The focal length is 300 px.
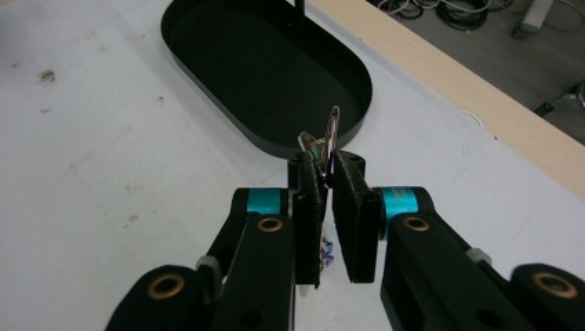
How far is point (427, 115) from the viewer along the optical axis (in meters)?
0.34

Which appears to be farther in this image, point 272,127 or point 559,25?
point 559,25

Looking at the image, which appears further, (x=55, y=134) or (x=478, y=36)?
(x=478, y=36)

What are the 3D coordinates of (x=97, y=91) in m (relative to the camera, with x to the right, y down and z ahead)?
(-0.238, -0.090, 0.364)

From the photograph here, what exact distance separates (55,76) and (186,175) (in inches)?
9.23

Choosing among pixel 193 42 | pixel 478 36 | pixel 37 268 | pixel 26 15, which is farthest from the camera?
pixel 478 36

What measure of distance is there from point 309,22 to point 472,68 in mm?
1098

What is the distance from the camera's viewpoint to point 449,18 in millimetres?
1289

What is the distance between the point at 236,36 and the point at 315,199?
36.9cm

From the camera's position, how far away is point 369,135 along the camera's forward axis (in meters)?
0.33

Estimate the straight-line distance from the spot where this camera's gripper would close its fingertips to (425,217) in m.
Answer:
0.05

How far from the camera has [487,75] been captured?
1.17 m

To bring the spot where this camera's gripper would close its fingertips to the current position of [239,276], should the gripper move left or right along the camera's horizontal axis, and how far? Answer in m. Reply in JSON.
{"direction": "left", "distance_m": 0.019}

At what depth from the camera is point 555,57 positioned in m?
1.19

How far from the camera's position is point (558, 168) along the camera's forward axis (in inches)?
12.41

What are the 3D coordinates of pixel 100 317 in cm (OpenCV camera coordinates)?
(-16.6, 13.2, 25.7)

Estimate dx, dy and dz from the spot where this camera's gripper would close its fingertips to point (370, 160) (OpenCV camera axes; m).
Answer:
(0.074, -0.011, 0.205)

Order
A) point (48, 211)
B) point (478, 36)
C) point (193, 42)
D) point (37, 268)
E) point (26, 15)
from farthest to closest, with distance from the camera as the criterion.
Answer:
1. point (478, 36)
2. point (26, 15)
3. point (193, 42)
4. point (48, 211)
5. point (37, 268)

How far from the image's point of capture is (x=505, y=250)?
27.6cm

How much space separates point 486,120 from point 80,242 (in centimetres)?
45.6

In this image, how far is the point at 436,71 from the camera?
391 millimetres

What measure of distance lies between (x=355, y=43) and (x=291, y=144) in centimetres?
17.2

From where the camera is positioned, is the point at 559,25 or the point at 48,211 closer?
the point at 48,211

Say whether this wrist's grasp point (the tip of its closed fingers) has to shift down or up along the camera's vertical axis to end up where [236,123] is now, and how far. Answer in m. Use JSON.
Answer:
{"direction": "up", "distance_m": 0.051}

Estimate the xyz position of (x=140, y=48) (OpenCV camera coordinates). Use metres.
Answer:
(-0.200, -0.153, 0.393)

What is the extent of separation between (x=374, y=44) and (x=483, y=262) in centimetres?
39.8

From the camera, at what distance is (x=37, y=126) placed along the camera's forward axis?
34.4cm
